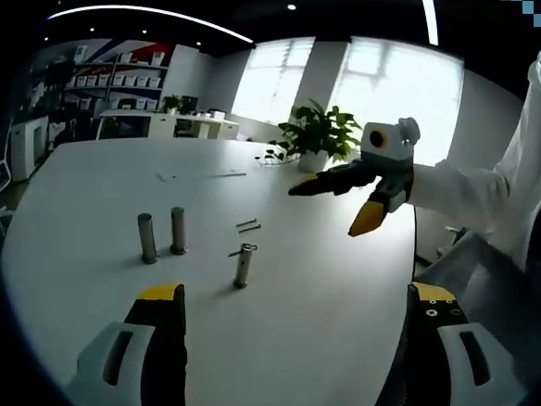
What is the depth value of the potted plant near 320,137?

33.0 inches

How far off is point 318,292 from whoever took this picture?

9.8 inches

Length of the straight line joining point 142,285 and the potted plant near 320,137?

33.7 inches

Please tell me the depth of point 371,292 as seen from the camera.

10.3 inches

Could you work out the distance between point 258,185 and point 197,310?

17.4 inches

